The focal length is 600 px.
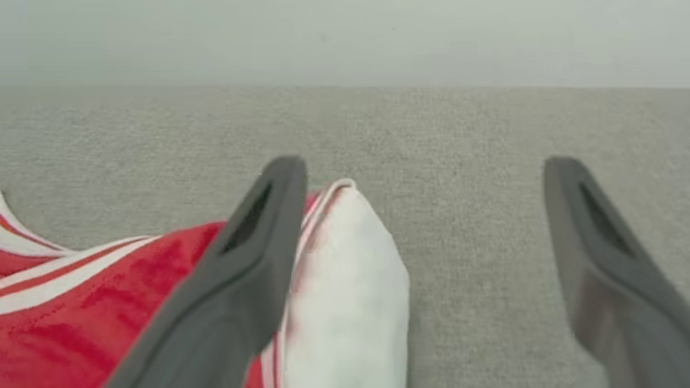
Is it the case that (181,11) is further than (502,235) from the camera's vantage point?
Yes

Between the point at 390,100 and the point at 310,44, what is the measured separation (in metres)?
0.21

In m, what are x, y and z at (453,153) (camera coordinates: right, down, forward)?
(0.058, -0.022, 0.313)

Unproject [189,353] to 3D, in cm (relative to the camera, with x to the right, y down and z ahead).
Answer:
(-1.9, 1.9, 7.7)

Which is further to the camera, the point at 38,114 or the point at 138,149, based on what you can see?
the point at 38,114

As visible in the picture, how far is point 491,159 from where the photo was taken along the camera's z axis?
1.008 feet

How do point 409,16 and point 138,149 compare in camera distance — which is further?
point 409,16

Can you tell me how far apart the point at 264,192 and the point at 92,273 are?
0.15m

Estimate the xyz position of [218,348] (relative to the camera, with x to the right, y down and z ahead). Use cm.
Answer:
(-1.6, 1.9, 8.0)

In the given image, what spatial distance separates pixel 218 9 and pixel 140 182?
0.30 metres

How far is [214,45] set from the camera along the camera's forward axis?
1.877ft

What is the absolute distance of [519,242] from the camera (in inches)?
9.93

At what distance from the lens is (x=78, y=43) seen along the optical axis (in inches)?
23.13

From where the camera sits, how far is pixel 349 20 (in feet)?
1.78

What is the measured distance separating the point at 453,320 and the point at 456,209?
0.07m

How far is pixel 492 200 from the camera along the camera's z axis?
0.28 m

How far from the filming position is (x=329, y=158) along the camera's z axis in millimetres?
315

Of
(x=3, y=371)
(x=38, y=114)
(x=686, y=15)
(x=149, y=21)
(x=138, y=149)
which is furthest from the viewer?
(x=149, y=21)

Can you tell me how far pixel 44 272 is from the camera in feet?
0.76

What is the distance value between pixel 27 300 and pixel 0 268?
1.56 inches

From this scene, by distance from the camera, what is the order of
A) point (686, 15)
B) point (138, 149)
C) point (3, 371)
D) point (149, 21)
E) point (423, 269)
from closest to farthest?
point (3, 371), point (423, 269), point (138, 149), point (686, 15), point (149, 21)

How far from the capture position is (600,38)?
20.60 inches

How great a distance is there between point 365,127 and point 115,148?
13.6 centimetres
